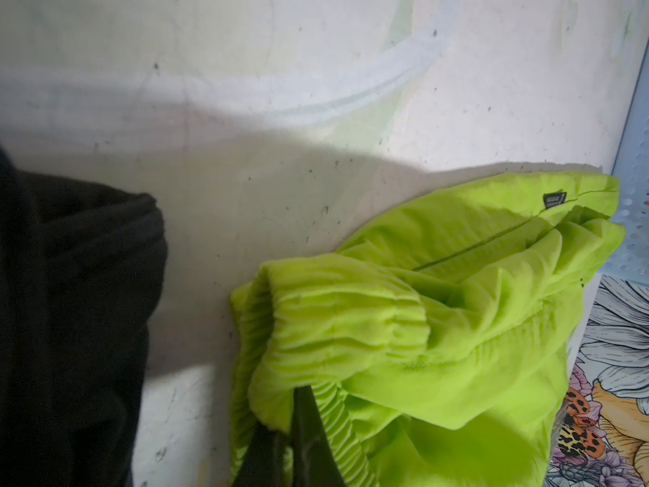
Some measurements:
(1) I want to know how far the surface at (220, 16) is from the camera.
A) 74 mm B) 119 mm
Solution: A
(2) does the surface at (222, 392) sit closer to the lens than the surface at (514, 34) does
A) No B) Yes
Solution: B
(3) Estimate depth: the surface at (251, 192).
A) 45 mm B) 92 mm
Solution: B
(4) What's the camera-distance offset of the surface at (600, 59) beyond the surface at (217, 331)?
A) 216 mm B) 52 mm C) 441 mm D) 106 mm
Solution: A
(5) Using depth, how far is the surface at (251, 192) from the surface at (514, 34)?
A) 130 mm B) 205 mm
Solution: B
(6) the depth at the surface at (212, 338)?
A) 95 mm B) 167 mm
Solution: A
